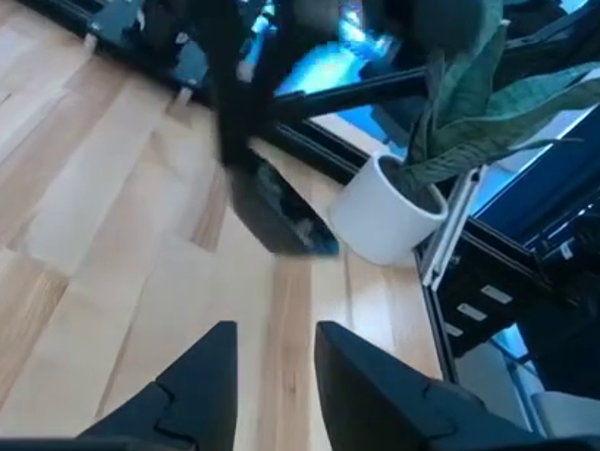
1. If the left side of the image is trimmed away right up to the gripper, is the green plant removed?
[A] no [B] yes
A
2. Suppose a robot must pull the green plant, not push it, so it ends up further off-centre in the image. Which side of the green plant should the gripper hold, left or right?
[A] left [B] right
B
